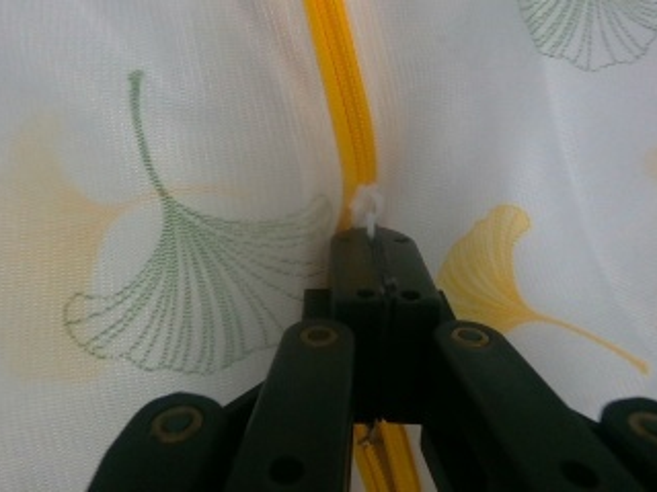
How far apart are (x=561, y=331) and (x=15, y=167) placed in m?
0.156

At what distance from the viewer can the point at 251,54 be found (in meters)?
0.119

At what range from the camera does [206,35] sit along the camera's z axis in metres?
0.114

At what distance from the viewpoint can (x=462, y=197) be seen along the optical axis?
13.3 centimetres

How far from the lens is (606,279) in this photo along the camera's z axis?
0.451 ft

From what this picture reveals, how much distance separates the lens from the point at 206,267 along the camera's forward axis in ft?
0.387

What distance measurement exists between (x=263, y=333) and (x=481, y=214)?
72 millimetres

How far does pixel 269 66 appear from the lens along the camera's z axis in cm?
12.1

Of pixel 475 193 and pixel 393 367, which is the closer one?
pixel 393 367

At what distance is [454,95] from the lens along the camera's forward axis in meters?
0.132

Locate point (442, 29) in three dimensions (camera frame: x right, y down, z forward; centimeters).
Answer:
(3.4, -6.4, 13.1)

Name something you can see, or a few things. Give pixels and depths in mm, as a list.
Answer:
- orange zipper (348, 101): 111 mm

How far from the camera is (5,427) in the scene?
0.342 feet

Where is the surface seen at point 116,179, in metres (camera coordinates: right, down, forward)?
(-0.054, -0.017, 0.112)

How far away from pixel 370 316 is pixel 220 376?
0.189 ft

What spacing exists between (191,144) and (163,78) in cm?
1.8

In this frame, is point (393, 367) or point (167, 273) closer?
point (393, 367)
